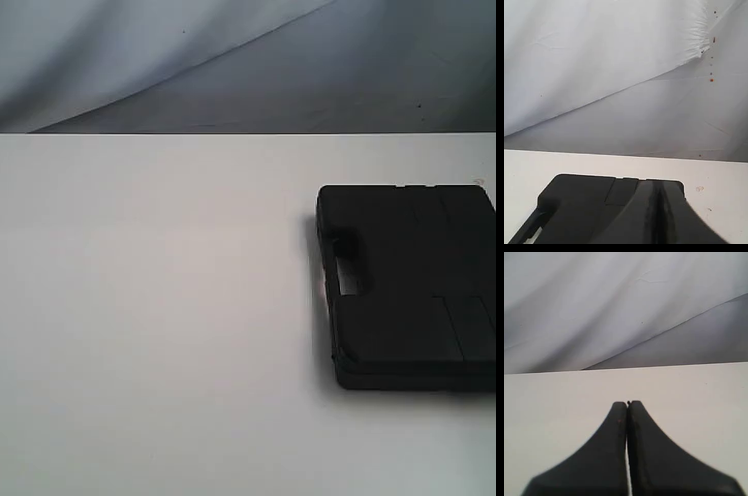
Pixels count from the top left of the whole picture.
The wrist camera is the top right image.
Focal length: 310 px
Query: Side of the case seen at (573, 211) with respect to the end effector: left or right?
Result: left
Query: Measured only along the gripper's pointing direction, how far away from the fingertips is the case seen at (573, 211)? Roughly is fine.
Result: 10 inches
